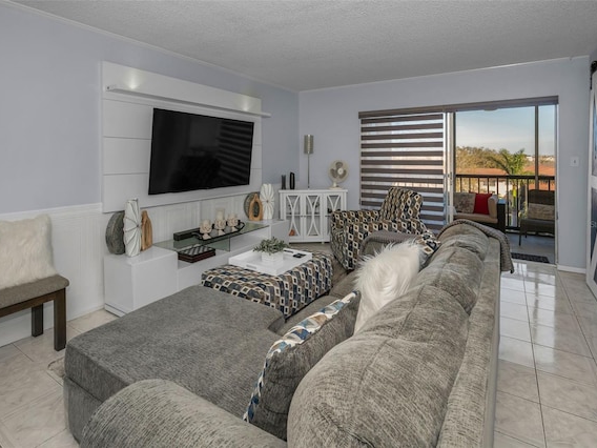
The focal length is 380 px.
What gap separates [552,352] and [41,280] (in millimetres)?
3625

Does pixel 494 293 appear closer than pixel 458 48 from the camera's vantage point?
Yes

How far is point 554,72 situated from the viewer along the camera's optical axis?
4.48m

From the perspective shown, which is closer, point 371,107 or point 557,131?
point 557,131

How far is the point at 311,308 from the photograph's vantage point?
2.34 m

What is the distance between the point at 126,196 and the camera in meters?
3.57

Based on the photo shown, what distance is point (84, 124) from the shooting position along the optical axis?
3.22 metres

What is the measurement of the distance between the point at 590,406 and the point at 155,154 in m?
3.75

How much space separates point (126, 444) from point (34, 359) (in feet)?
7.28

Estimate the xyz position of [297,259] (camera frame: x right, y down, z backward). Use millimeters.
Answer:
(-6, 298, -3252)

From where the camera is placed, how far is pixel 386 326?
3.31 feet

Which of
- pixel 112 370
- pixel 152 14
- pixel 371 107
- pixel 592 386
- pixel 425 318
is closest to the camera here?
pixel 425 318

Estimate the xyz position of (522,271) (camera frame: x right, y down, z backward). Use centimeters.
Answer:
(265, 57, -460)

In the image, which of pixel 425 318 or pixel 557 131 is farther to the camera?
pixel 557 131

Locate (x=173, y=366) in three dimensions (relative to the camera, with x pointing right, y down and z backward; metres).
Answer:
(-0.51, 0.58, -1.55)

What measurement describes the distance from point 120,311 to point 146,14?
2.44 meters

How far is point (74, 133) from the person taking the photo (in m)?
3.16

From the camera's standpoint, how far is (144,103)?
3.67m

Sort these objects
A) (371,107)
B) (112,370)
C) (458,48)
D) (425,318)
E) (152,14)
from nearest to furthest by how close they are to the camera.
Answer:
(425,318), (112,370), (152,14), (458,48), (371,107)

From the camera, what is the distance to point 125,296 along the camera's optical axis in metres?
3.23

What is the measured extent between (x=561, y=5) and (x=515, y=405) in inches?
113

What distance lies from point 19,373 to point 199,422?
7.33 feet

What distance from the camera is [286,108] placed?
593cm
